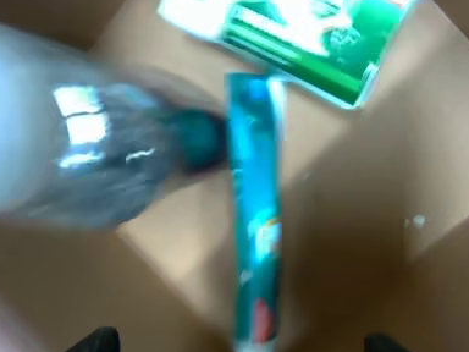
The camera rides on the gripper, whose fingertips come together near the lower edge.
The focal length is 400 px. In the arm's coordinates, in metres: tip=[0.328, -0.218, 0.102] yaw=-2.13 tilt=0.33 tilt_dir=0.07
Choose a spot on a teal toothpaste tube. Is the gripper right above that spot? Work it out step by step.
Teal toothpaste tube: pixel (255, 216)
Where the gripper would land: (280, 245)
Error right in the picture ≈ -0.010 m
Error up in the picture ≈ 0.015 m
Picture right, in the arm's axes = (cos(yaw), sin(yaw)) = (cos(-2.13), sin(-2.13)) = (-0.531, -0.848)
Picture up, in the arm's axes = (-sin(yaw), cos(yaw)) = (0.848, -0.531)
Move = error right × picture right + error up × picture up = -0.010 × (-0.531, -0.848) + 0.015 × (0.848, -0.531) = (0.018, 0.001) m
Goal = tip + move = (0.328, -0.218) + (0.018, 0.001) = (0.346, -0.217) m
Length of the move = √(0.018² + 0.001²) = 0.018 m
Lined up (within 0.02 m)? 0.018 < 0.02, so yes
